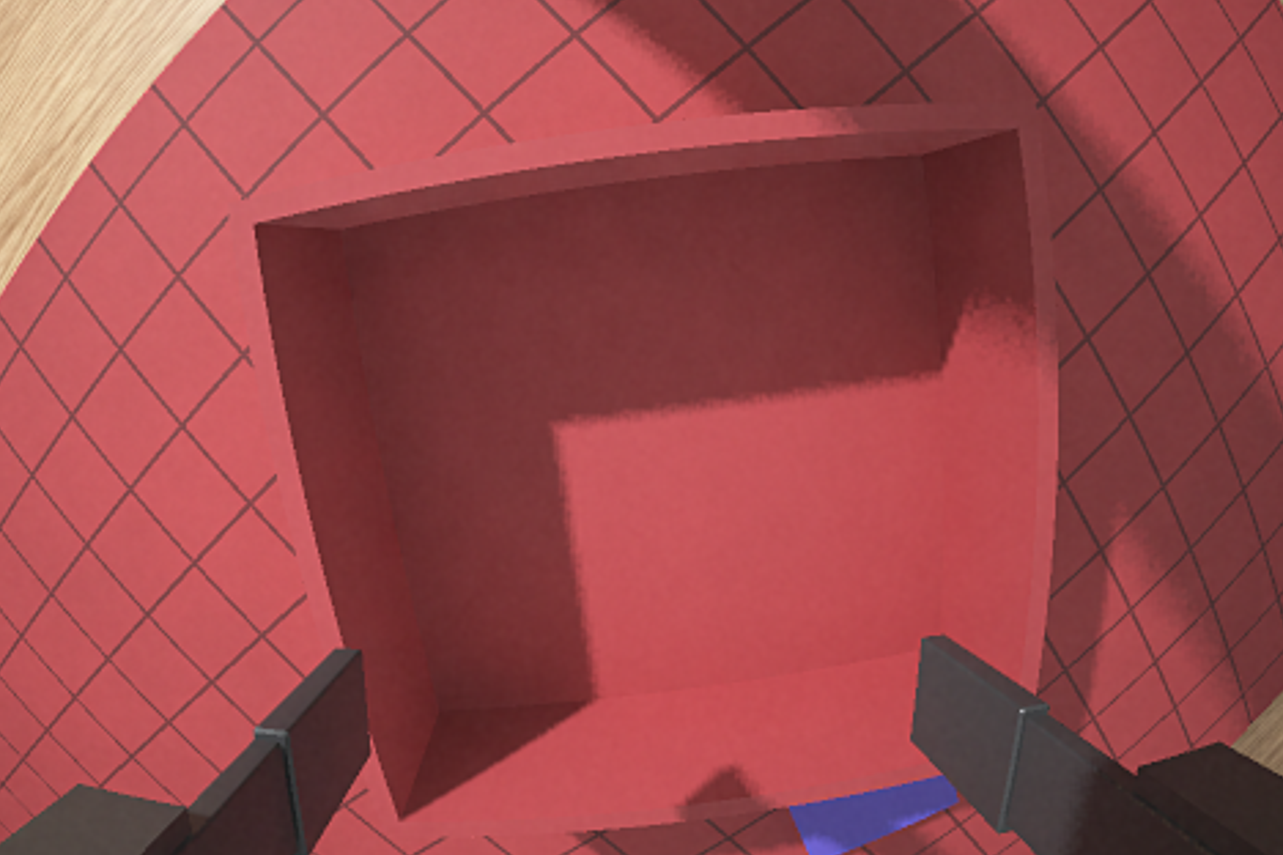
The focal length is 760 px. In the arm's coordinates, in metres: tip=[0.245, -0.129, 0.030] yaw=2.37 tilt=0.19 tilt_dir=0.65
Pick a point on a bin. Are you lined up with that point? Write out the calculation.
Bin: at (664, 450)
Spot straight below the gripper: (631, 498)
Offset right in the image ≈ 0.010 m
Offset up in the image ≈ 0.015 m
Image right, in the arm's axes = (cos(yaw), sin(yaw)) = (cos(2.37), sin(2.37)) = (-0.717, 0.697)
Image up, in the arm's axes = (-sin(yaw), cos(yaw)) = (-0.697, -0.717)
Move = offset right · image right + offset up · image up = 0.010 · (-0.717, 0.697) + 0.015 · (-0.697, -0.717) = (-0.018, -0.004) m
Goal = tip + move = (0.245, -0.129) + (-0.018, -0.004) = (0.227, -0.133) m
Length of the move = √((-0.018)² + (-0.004)²) = 0.018 m
Lined up (within 0.02 m)? 0.018 < 0.02, so yes
